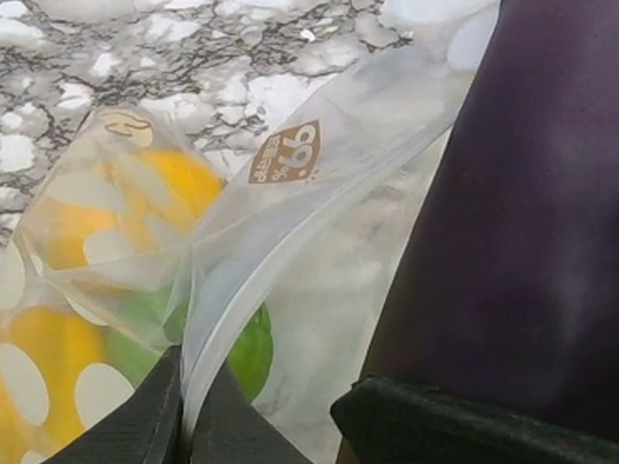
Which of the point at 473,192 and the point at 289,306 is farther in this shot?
the point at 289,306

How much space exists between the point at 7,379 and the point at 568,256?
0.824 feet

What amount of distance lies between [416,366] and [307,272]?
8.85 inches

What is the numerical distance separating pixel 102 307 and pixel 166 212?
5.4 centimetres

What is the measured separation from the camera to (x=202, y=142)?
35.2cm

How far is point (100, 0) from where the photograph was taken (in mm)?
358

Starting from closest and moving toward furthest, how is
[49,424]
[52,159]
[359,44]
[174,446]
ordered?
[174,446], [49,424], [52,159], [359,44]

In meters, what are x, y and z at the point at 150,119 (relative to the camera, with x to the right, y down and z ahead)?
(-0.086, -0.061, 0.350)

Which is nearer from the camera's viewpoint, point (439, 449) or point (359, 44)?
point (439, 449)

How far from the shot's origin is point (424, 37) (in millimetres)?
377

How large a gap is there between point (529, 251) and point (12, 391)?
9.64 inches

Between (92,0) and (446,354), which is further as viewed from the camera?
(92,0)

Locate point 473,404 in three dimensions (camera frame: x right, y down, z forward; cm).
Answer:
(2.8, 3.0, 11.4)

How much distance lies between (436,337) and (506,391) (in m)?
0.015

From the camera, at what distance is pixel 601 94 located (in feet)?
0.361

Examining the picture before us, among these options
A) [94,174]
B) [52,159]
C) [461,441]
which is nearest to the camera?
[461,441]

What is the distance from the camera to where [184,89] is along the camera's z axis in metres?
0.356

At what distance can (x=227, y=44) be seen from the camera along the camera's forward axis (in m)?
0.363

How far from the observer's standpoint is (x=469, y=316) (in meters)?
0.119

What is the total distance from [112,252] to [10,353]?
66 mm

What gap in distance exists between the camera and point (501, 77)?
117mm

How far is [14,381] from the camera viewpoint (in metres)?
0.277

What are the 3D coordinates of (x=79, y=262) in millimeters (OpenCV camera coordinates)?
(-105, 14, 288)
